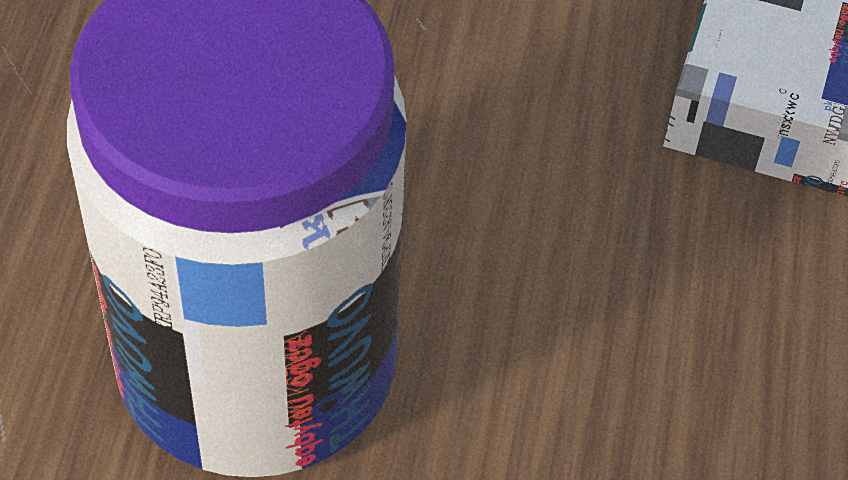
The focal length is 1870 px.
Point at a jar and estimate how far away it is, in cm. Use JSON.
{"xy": [243, 220], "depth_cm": 37.4}
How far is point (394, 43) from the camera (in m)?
0.55
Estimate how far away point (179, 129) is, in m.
0.38
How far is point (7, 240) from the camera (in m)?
0.51
